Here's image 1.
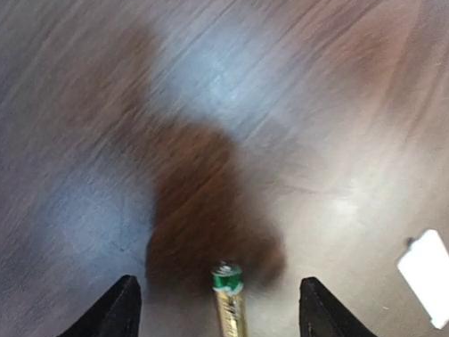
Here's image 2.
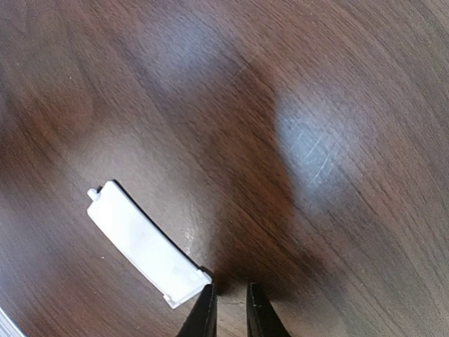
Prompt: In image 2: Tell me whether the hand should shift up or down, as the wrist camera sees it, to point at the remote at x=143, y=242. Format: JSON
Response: {"result": "up"}

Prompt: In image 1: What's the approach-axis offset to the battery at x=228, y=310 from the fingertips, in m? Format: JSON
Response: {"result_m": 0.006}

